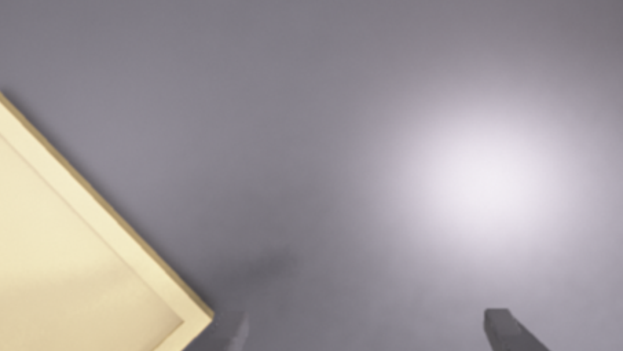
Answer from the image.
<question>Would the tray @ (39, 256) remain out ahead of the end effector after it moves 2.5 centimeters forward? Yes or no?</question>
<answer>Yes.</answer>
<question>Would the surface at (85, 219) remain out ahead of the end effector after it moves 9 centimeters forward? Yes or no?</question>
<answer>No.</answer>
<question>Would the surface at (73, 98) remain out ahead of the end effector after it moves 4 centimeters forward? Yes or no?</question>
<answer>Yes.</answer>
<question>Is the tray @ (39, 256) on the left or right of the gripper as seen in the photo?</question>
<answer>Left.</answer>
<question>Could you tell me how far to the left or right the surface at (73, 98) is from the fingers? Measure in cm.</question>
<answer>Left 13.4 centimeters.</answer>
